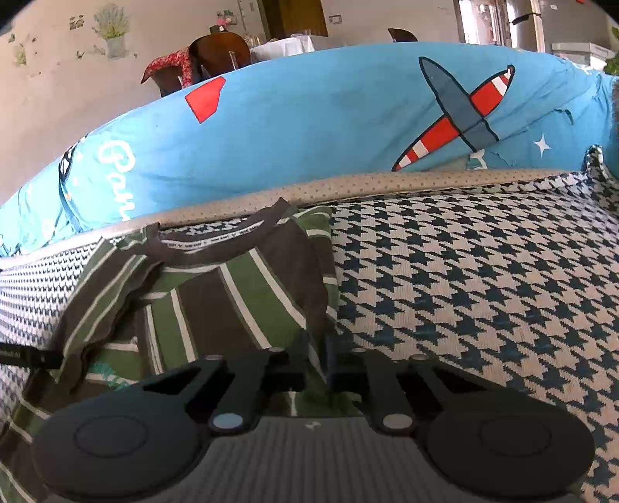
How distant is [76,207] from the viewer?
38.8 centimetres

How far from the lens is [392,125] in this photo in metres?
0.281

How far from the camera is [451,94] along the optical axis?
252 mm

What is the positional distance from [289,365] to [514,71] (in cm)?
38.7

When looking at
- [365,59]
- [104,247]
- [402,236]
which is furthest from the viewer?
[104,247]

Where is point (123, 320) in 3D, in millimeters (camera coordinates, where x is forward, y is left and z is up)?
(218, 170, -47)

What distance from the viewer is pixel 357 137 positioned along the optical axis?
29.4cm

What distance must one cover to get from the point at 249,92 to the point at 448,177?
0.249 m

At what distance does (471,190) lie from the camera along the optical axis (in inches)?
10.48

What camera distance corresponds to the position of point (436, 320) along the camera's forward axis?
0.527 ft

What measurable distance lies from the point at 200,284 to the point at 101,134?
362mm

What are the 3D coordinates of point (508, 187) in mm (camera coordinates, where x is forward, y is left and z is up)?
(255, -218, 90)

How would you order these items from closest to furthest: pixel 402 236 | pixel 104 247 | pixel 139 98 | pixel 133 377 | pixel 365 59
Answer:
1. pixel 133 377
2. pixel 402 236
3. pixel 365 59
4. pixel 104 247
5. pixel 139 98

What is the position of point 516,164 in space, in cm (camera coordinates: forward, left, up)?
(26.4, -24.5, 12.5)

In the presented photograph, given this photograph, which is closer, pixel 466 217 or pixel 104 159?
pixel 466 217

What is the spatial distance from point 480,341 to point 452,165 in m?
0.222

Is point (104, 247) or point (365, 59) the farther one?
point (104, 247)

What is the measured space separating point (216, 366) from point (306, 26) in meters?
4.340

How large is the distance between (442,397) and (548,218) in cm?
25.3

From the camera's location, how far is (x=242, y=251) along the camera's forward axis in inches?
9.80

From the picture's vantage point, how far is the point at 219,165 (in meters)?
0.331

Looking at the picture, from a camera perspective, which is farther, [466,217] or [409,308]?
[466,217]

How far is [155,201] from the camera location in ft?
1.199
